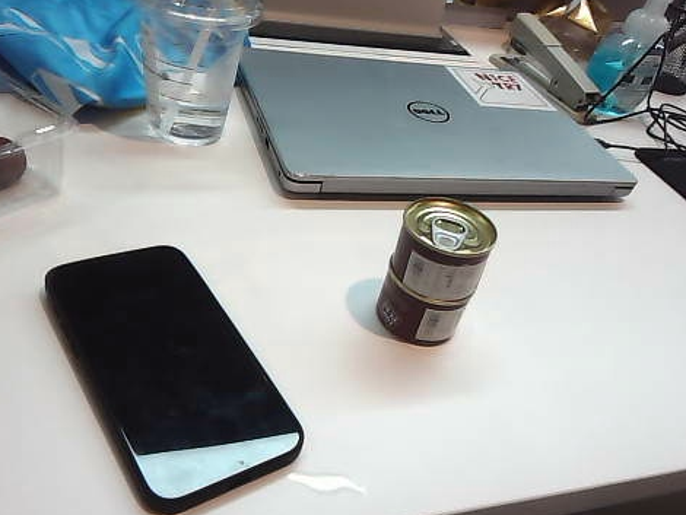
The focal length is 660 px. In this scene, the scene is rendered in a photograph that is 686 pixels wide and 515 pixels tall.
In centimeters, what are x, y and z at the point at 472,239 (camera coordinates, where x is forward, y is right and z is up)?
(37.5, 7.2, 1.0)

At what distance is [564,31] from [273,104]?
16.93 inches

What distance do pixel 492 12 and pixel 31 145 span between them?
0.72m

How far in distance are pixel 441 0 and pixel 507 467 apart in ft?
2.23

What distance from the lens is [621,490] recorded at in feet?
1.17

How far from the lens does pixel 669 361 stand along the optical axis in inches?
17.47

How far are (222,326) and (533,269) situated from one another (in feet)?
0.81

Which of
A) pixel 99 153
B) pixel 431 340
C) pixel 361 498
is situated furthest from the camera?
pixel 99 153

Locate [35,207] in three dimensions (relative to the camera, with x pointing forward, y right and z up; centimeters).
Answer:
(42.4, -19.7, 3.2)

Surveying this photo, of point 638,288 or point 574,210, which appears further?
point 574,210

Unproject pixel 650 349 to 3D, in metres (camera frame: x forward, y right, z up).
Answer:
(0.449, 0.206, -0.062)

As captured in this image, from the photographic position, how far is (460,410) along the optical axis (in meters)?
0.37

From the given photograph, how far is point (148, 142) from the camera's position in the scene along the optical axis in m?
0.52

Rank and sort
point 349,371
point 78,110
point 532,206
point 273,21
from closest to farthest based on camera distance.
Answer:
point 349,371, point 78,110, point 532,206, point 273,21

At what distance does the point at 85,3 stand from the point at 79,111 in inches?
5.95

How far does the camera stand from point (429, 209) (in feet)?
1.27

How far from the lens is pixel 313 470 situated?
316mm

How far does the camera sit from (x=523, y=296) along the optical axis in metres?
0.47

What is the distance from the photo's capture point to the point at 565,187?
1.887 feet

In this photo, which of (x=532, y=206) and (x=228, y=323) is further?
(x=532, y=206)

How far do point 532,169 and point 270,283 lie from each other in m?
0.27

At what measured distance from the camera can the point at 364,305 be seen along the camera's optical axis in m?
0.42

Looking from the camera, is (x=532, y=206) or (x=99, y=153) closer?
(x=99, y=153)
